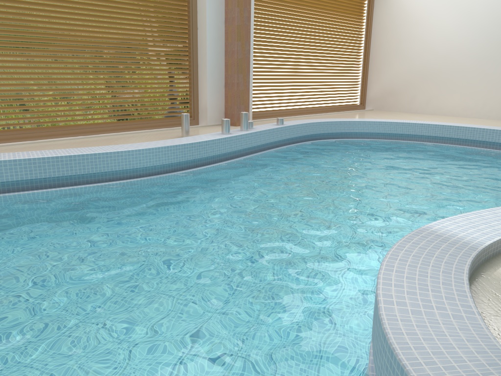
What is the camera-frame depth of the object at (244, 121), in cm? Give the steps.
Edge pixels: (244, 111), (244, 130)
True span across the view ~ 26.8 cm
Apparent span = 130 - 111 = 19 px
Focal length ~ 430 px
Depth = focal length * true span / apparent span = 430 * 26.8 / 19 = 606.5 cm
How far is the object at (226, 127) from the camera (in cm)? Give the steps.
Edge pixels: (225, 118), (225, 134)
True span across the view ~ 21.0 cm
Apparent span = 134 - 118 = 16 px
Depth = focal length * true span / apparent span = 430 * 21.0 / 16 = 564.4 cm
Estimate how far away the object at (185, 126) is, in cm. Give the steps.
Edge pixels: (185, 112), (185, 136)
True span across the view ~ 32.8 cm
Apparent span = 136 - 112 = 24 px
Depth = focal length * true span / apparent span = 430 * 32.8 / 24 = 587.7 cm
